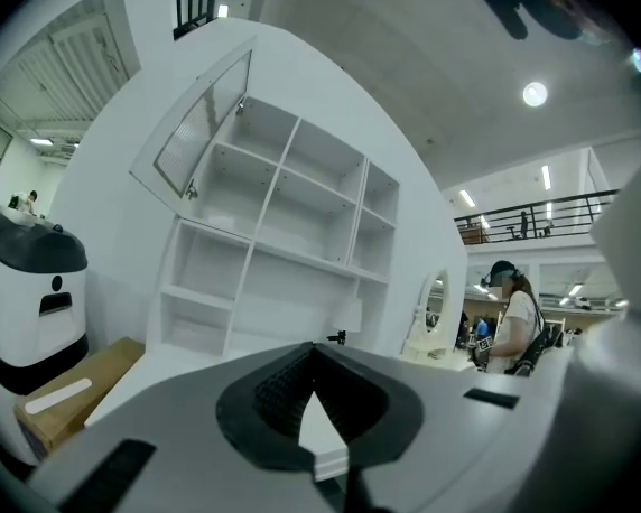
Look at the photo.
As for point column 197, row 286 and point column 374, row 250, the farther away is point column 374, row 250.
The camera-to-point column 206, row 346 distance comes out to 23.6 inches.
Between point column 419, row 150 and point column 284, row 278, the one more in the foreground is point column 284, row 278.
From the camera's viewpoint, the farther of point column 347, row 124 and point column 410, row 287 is point column 410, row 287.
